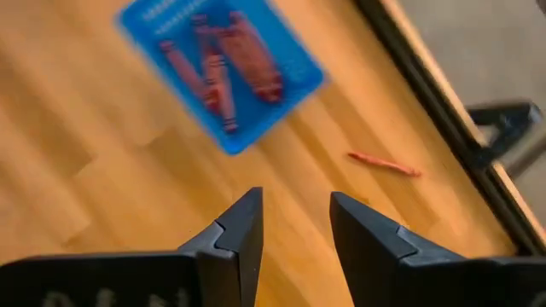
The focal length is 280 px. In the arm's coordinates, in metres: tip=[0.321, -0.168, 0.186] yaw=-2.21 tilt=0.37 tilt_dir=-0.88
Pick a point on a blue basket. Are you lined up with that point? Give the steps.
Blue basket: pixel (156, 20)
Going straight down, the gripper lands at: (272, 171)
Error right in the image ≈ -0.111 m
Error up in the image ≈ 0.142 m
Image right, in the arm's axes = (cos(yaw), sin(yaw)) = (cos(-2.21), sin(-2.21)) = (-0.597, -0.803)
Image up, in the arm's axes = (-sin(yaw), cos(yaw)) = (0.803, -0.597)
Move = error right · image right + error up · image up = -0.111 · (-0.597, -0.803) + 0.142 · (0.803, -0.597) = (0.180, 0.004) m
New position = tip + move = (0.321, -0.168) + (0.180, 0.004) = (0.501, -0.164) m
Length of the move = √(0.180² + 0.004²) = 0.180 m
Lined up (within 0.02 m)? 0.180 ≥ 0.02, so no
